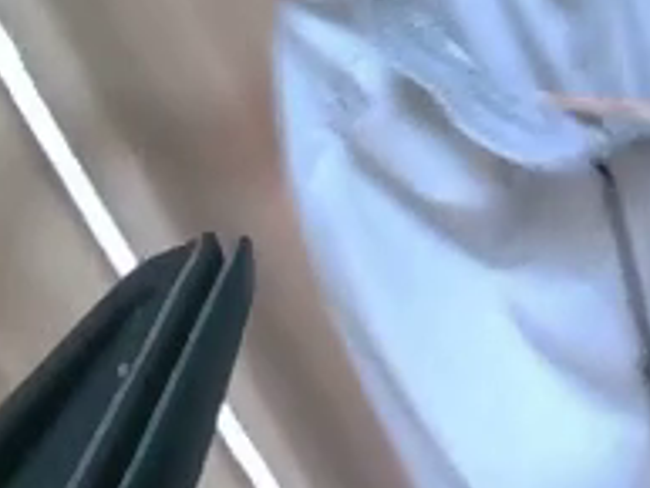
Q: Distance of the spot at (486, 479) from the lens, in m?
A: 0.665
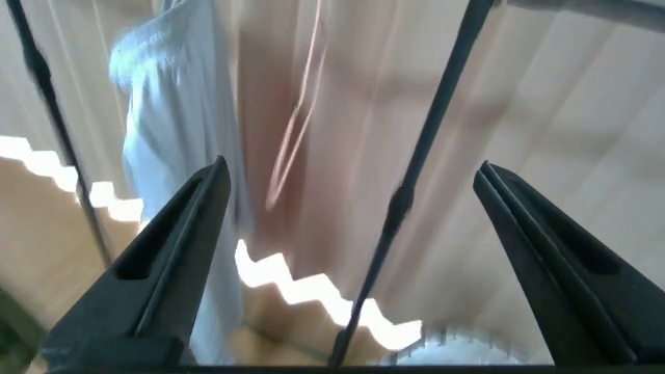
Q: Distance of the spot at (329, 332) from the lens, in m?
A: 1.071
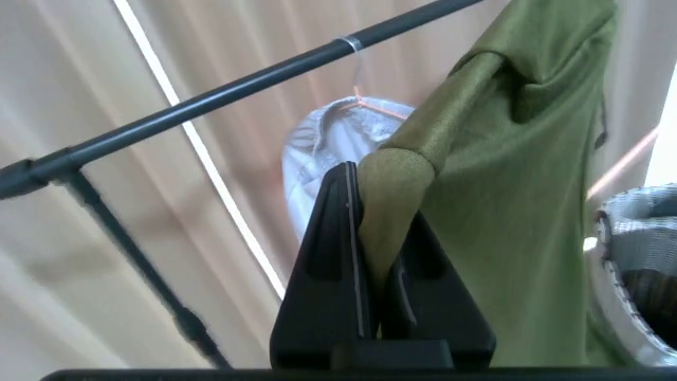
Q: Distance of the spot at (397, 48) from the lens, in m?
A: 0.656
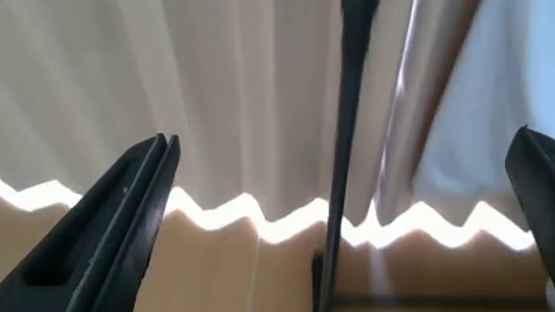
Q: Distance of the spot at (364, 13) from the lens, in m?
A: 0.301
